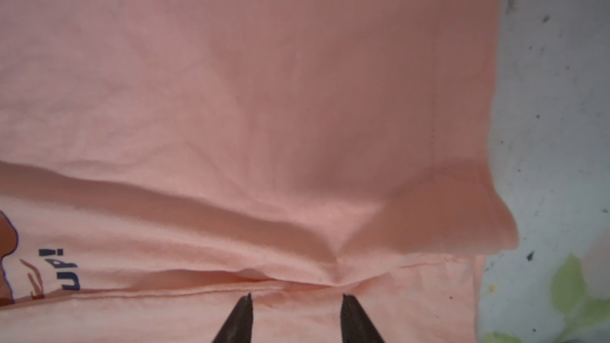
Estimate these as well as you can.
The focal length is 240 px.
With a tolerance of 0.03 m, is the gripper pointed at the cloth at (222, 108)? (Y/N)
N
Need depth of the cloth from the camera. Answer in m. No need to be exact. Tell me briefly.
I'd say 0.12 m.
